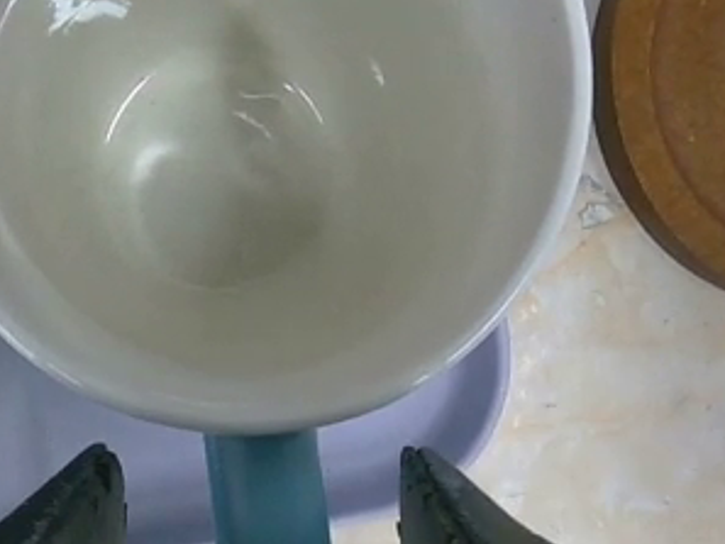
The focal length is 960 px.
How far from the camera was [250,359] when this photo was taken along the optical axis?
11.8cm

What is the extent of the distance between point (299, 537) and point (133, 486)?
98 millimetres

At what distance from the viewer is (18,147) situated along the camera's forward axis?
118 mm

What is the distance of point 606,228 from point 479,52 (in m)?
0.115

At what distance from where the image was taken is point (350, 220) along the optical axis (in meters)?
0.138

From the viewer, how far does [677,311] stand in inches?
9.25

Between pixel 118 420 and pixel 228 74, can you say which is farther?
pixel 118 420

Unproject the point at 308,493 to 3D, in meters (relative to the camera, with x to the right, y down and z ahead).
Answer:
(-0.007, 0.028, 0.120)

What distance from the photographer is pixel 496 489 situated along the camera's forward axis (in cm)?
22.6

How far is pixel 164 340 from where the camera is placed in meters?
0.118

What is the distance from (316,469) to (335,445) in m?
0.094

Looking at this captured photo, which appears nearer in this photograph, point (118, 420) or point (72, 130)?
point (72, 130)

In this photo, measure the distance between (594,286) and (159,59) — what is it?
0.131 meters

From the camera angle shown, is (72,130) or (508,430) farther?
(508,430)

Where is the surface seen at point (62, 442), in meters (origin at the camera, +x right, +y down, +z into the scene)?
(-0.067, 0.038, 0.204)

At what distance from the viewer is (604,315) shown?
9.11 inches

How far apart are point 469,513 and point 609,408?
0.413 feet

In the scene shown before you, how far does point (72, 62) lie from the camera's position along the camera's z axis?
0.125 m

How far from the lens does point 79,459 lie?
0.132 metres

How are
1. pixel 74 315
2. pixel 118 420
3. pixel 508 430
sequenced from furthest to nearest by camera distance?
pixel 508 430
pixel 118 420
pixel 74 315

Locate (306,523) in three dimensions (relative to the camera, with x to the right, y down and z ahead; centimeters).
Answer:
(-0.7, 3.2, 12.0)

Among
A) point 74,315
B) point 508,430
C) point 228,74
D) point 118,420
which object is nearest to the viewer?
point 74,315
